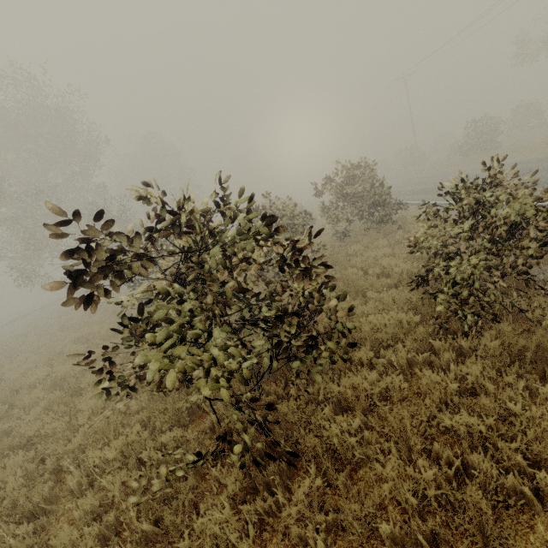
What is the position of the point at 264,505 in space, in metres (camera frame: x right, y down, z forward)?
(-0.11, 2.61, 3.08)

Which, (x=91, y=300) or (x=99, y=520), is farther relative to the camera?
(x=99, y=520)

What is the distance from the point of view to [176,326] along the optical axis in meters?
2.45

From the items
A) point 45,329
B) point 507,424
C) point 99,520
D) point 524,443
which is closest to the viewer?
point 524,443

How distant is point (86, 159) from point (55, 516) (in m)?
25.3

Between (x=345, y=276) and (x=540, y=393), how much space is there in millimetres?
5294

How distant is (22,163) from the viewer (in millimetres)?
21234

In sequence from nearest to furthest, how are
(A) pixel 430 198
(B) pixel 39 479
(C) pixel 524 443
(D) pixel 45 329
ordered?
(C) pixel 524 443 < (B) pixel 39 479 < (A) pixel 430 198 < (D) pixel 45 329

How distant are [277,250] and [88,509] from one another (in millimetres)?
4402

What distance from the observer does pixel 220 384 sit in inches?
104

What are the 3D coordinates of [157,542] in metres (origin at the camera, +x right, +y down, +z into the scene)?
(-1.41, 3.25, 3.32)

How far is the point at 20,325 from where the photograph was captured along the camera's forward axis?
28.6 meters

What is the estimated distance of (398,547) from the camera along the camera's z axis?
249cm

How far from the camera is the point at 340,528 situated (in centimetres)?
277

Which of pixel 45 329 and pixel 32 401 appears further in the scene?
pixel 45 329

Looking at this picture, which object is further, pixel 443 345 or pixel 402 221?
pixel 402 221

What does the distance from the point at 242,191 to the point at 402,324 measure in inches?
147

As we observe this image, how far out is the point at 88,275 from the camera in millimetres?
2578

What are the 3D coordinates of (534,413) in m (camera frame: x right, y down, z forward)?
(2.48, 1.33, 2.61)

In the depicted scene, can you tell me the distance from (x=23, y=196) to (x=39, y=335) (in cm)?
917

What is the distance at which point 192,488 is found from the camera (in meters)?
3.73
